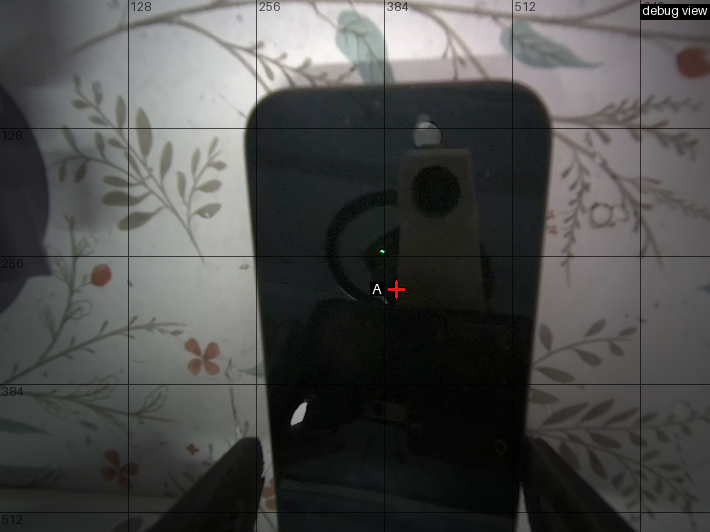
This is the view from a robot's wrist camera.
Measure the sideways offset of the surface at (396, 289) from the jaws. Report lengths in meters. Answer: Right by 0.002 m.
